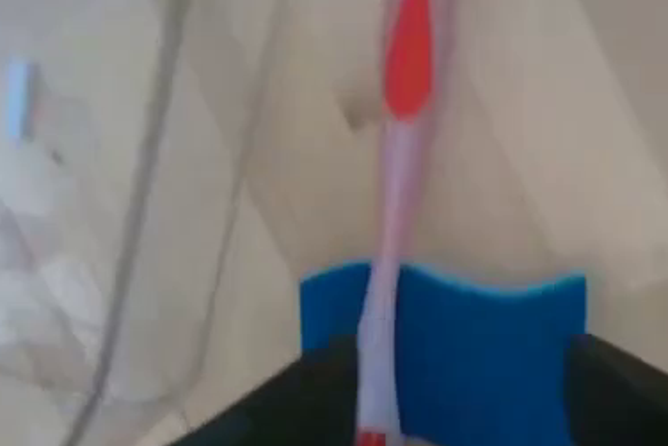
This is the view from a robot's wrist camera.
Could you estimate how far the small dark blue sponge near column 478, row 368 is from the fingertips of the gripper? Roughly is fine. 4 in
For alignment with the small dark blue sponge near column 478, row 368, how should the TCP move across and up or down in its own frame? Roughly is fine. right: 1 in, then down: 2 in
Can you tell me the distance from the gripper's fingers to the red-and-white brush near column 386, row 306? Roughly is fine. 4 in
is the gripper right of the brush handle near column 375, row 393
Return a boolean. true
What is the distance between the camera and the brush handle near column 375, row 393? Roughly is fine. 8 in
